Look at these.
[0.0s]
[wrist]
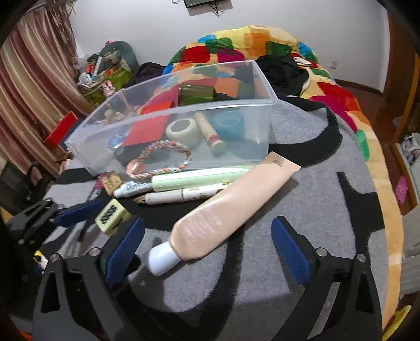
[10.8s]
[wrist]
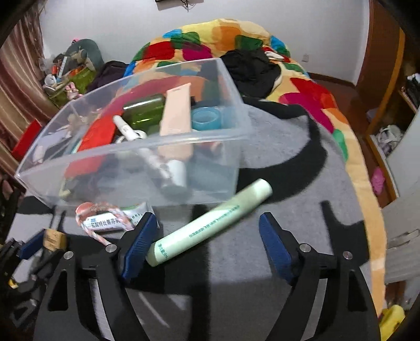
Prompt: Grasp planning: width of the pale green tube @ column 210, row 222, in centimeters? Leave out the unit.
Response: 1.7

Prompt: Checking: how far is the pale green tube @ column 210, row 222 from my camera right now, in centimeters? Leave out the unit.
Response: 10.9

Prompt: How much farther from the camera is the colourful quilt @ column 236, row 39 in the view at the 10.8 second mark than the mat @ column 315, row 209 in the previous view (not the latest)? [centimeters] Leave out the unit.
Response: 44.1

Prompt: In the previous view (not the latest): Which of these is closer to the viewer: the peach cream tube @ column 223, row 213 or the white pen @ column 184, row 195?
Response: peach cream tube

